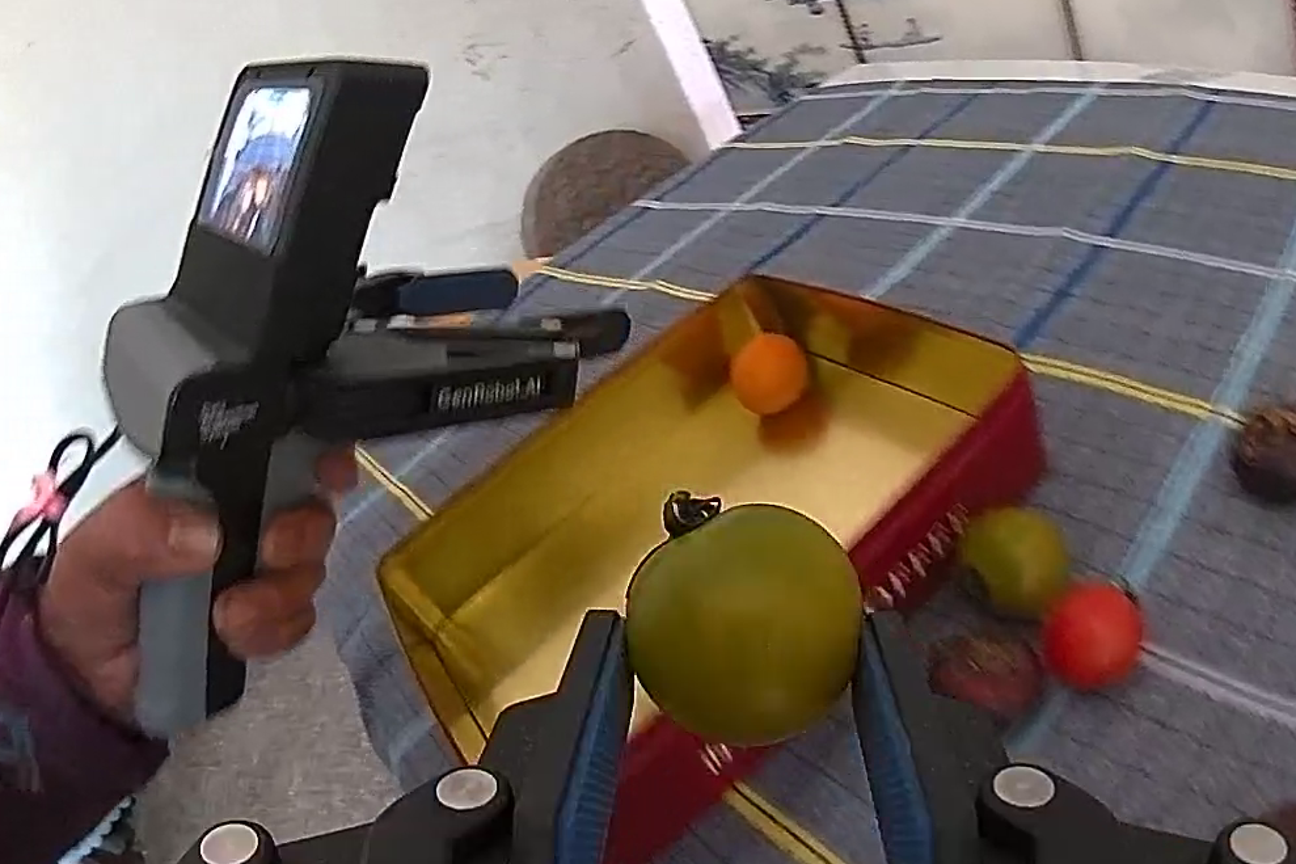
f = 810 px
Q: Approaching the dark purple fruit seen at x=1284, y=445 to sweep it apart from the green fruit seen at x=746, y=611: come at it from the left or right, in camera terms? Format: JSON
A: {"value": "left"}
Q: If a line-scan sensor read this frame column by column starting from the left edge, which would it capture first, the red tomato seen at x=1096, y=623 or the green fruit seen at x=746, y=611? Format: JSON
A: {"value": "the green fruit"}
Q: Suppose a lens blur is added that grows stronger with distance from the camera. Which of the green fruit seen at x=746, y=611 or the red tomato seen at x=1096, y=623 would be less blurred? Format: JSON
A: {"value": "the green fruit"}
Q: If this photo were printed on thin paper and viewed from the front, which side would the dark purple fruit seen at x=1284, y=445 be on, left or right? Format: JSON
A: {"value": "right"}
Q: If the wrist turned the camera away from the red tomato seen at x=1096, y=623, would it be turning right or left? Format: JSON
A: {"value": "left"}
